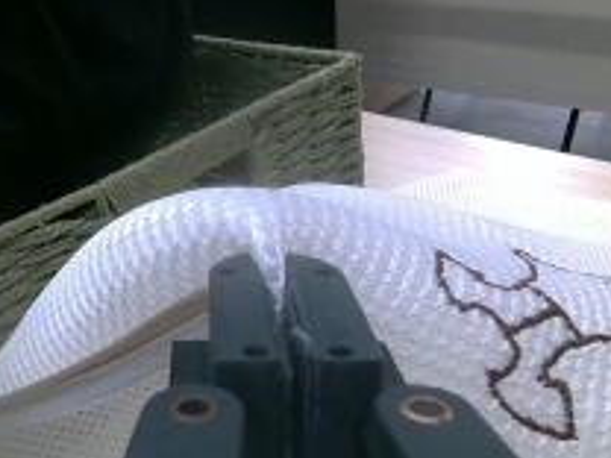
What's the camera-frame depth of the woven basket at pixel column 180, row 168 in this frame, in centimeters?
29.3 centimeters

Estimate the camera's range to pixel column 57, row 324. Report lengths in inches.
6.0 inches

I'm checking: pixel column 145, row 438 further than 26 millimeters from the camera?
Yes

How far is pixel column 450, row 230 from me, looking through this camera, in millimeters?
184 millimeters

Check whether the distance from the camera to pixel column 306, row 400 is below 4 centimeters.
No

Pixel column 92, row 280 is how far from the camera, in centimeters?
15.4 centimeters

